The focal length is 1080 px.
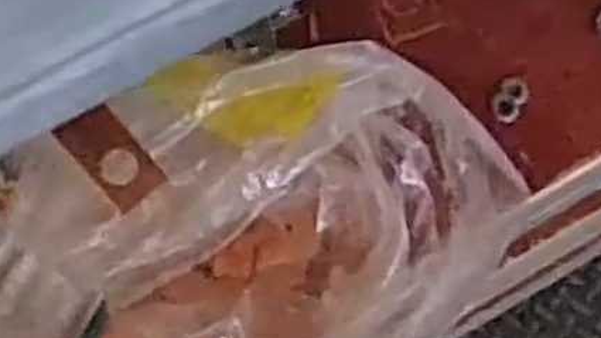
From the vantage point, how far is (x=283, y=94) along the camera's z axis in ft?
1.310

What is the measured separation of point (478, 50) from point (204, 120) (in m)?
0.162

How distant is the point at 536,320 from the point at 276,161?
1.121m

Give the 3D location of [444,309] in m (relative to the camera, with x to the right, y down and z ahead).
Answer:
(0.055, 0.054, 0.420)

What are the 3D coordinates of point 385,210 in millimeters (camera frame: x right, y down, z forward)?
(32, 16, 418)

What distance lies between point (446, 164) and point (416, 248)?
3.7cm

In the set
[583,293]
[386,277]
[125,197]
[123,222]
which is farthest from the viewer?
[583,293]

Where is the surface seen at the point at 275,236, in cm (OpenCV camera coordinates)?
(-1.1, 2.8, 44.3)

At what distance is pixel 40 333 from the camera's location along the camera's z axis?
317 millimetres

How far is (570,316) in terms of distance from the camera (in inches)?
57.32

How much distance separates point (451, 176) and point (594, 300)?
1.083 metres

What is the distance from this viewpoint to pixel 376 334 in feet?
1.396

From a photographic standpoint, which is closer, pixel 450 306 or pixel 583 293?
pixel 450 306

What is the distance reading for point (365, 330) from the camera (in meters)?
0.427

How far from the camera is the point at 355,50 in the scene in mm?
397

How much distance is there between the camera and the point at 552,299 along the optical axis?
1.459 m

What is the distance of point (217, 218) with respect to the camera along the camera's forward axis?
0.391 metres

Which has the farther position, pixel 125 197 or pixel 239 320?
pixel 239 320

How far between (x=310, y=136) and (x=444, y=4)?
148 millimetres

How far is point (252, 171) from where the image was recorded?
1.286 ft

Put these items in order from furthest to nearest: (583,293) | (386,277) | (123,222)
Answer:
(583,293) → (386,277) → (123,222)

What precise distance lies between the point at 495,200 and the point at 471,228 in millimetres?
19
